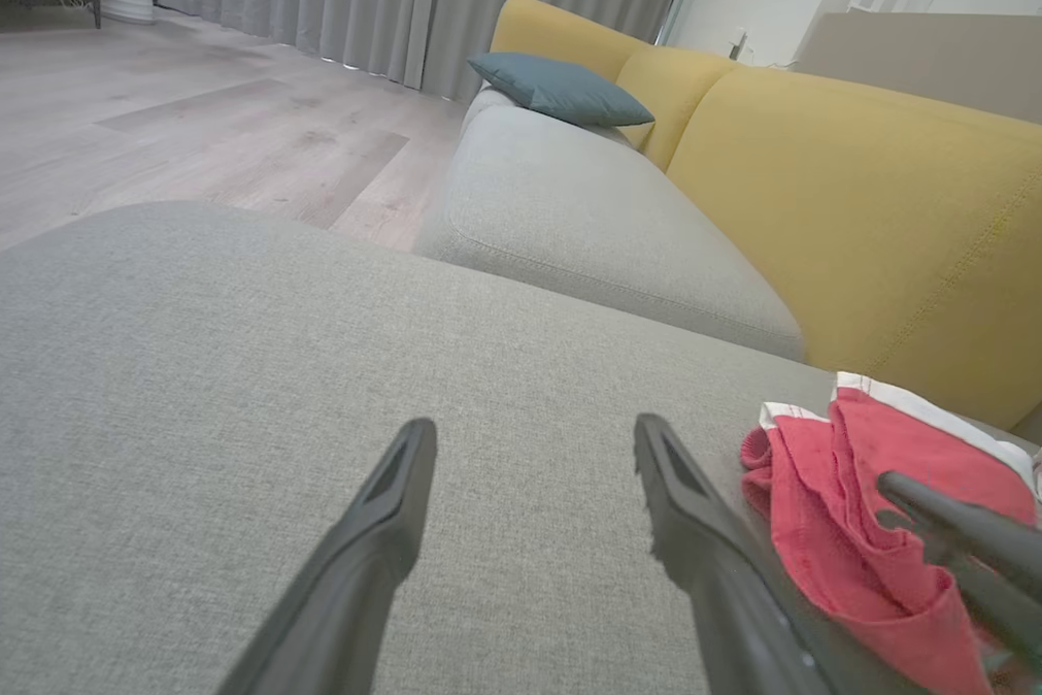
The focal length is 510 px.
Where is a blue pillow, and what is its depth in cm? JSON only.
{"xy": [552, 86], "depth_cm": 153.2}
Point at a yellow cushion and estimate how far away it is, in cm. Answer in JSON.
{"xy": [950, 235], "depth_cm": 59.3}
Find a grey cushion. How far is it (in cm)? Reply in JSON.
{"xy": [561, 214], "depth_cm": 68.6}
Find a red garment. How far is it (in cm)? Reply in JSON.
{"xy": [817, 460], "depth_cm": 24.4}
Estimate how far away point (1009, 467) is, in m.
0.253
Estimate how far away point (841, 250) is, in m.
0.752
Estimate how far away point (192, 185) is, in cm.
120.5
